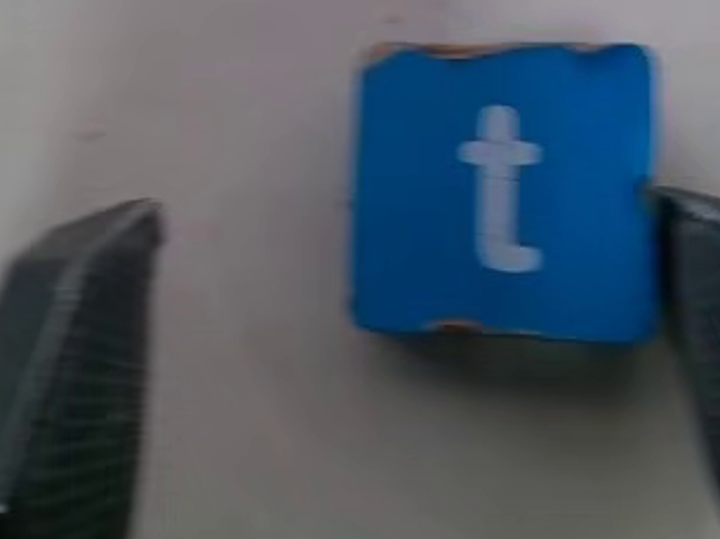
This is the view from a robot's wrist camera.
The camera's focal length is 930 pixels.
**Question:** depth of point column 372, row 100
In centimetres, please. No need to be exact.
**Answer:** Approximately 10 centimetres.

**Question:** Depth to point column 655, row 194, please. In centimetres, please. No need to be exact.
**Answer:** Looks like 10 centimetres.

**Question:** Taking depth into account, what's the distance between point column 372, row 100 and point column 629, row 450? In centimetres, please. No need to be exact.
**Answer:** Looks like 5 centimetres.

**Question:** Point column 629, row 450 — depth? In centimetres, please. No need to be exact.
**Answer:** About 10 centimetres.

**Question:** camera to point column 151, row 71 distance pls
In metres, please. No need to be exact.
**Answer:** 0.11 metres or so.

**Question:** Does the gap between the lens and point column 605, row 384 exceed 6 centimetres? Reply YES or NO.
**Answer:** YES

